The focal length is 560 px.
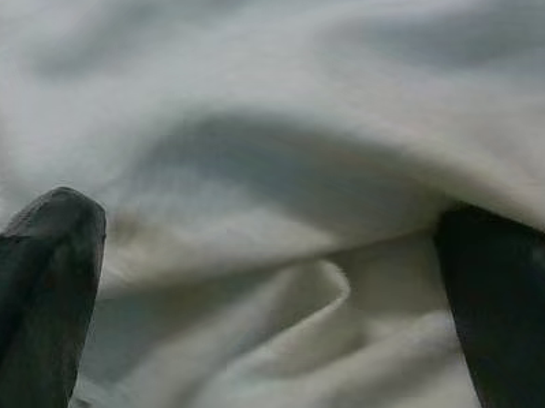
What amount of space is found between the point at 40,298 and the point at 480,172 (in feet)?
0.208

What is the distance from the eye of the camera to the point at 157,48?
12.3 centimetres

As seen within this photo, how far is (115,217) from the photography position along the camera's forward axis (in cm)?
10.8

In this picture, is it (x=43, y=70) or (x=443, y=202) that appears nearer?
(x=443, y=202)

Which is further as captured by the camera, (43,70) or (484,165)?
(43,70)

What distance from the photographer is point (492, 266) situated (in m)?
0.082

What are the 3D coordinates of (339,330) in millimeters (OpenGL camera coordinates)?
(11, -20, -91)

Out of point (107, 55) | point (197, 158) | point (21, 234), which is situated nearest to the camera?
point (21, 234)

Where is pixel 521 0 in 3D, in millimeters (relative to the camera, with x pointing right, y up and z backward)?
(44, 36, -102)

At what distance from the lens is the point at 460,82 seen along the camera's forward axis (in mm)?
94

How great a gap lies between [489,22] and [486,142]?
0.084 feet

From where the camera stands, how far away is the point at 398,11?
100mm

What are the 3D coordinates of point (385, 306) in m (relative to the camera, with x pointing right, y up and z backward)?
(0.019, -0.017, -0.095)

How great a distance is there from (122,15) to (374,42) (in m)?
0.067

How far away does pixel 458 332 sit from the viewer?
91 millimetres

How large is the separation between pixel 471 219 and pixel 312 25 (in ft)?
0.148

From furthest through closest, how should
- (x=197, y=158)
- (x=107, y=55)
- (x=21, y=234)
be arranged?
(x=107, y=55), (x=197, y=158), (x=21, y=234)

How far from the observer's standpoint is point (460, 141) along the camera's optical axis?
8.7 cm

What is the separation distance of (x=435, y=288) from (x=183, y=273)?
4.3 cm

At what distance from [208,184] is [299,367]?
0.035 meters

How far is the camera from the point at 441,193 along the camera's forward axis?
89 mm

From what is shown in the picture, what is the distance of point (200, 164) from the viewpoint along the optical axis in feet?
0.332

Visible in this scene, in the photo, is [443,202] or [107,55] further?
[107,55]
